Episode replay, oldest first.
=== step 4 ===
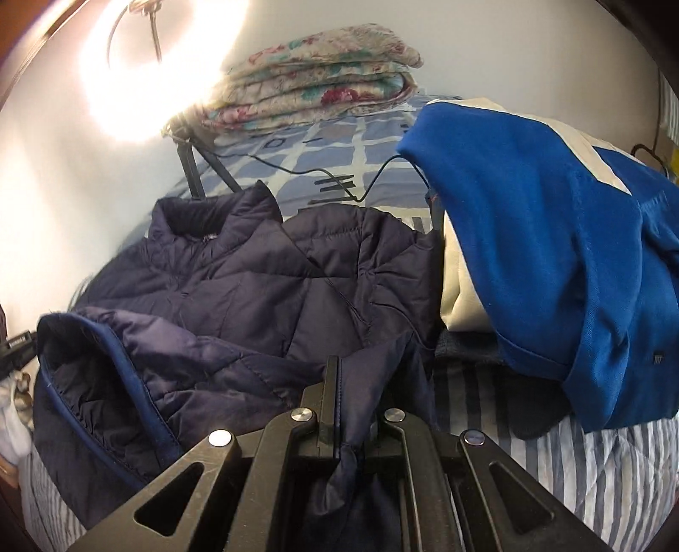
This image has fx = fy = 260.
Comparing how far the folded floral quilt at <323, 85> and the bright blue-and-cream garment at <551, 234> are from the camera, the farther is the folded floral quilt.
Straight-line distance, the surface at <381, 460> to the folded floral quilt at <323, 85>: 85cm.
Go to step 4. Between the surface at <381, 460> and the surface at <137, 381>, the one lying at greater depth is the surface at <137, 381>.
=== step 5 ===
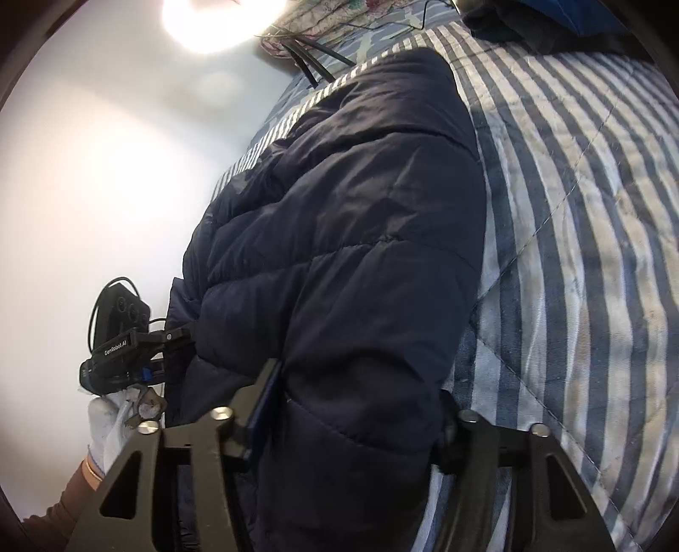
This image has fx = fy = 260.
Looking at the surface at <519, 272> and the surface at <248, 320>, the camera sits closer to the surface at <519, 272>.
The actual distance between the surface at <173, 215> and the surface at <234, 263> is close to 53cm.
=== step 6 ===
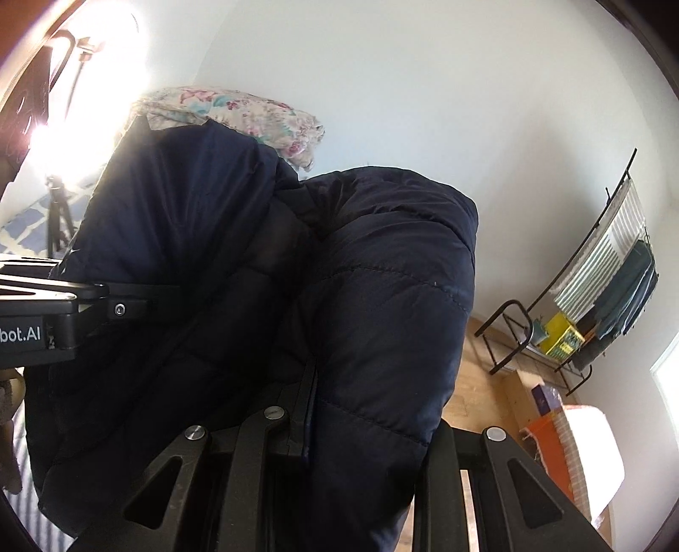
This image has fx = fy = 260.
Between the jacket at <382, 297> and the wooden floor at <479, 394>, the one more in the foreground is the jacket.
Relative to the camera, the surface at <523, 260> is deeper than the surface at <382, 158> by 37cm.
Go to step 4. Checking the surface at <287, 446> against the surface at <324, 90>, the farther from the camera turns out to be the surface at <324, 90>.
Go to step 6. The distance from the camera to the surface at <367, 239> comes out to 12cm.
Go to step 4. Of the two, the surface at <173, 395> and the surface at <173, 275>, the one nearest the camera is the surface at <173, 395>.
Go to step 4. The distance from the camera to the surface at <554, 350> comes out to 7cm.
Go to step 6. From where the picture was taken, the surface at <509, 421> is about 105cm away.
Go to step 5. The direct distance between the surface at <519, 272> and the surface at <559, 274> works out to 2cm.
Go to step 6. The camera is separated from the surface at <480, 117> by 96cm.
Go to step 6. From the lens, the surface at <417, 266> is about 10cm away.
